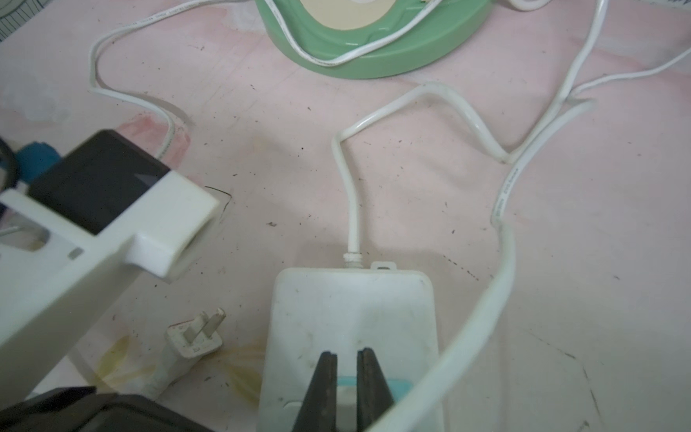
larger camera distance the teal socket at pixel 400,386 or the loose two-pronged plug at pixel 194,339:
The loose two-pronged plug
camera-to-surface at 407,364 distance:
119 millimeters
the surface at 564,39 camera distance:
215 millimeters
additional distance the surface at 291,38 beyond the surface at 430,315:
77 millimeters
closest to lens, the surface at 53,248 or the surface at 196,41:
The surface at 53,248
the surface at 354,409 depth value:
109 millimeters
